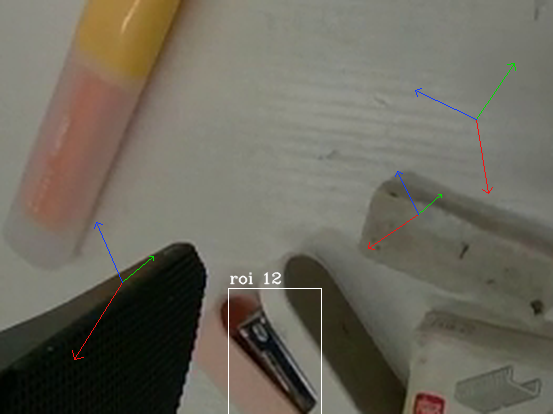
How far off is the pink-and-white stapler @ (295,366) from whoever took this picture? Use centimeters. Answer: 23.8
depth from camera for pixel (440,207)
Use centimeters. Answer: 22.2
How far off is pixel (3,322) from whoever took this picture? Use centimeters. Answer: 31.3
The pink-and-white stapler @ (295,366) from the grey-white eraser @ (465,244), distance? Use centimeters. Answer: 6.0
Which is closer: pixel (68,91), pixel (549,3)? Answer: pixel (549,3)
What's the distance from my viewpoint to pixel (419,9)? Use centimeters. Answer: 21.0
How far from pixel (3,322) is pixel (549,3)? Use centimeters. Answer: 21.7
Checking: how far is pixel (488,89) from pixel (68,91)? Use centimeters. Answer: 12.1
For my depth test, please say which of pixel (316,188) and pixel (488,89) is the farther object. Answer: pixel (316,188)
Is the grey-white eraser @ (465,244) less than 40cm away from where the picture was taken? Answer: yes
